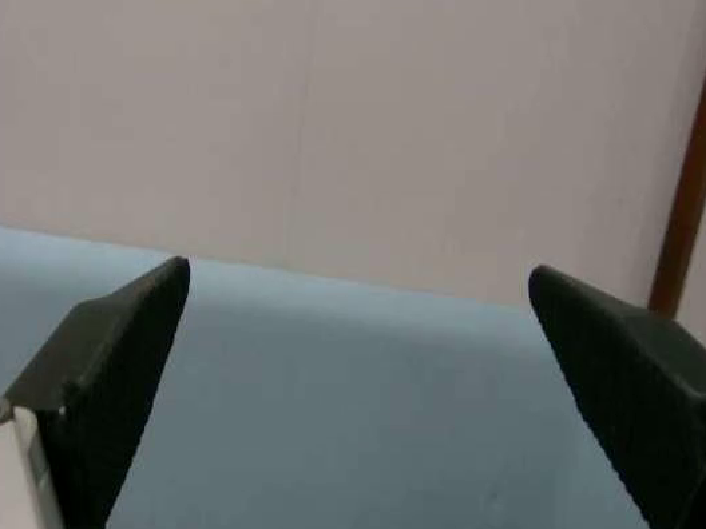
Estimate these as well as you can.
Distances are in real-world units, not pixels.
d(the spot at pixel (551, 74), the spot at pixel (508, 213)) = 18.9 centimetres
Euclidean distance the spot at pixel (666, 150) to the spot at pixel (515, 132) = 31.7 centimetres
the spot at pixel (666, 150) camera distance = 84.7 centimetres
Distance (the spot at pixel (511, 8), the spot at pixel (675, 177)) = 41.7 centimetres
the spot at pixel (551, 74) z-depth = 76.9 centimetres
the spot at pixel (675, 177) camera distance = 85.9 centimetres
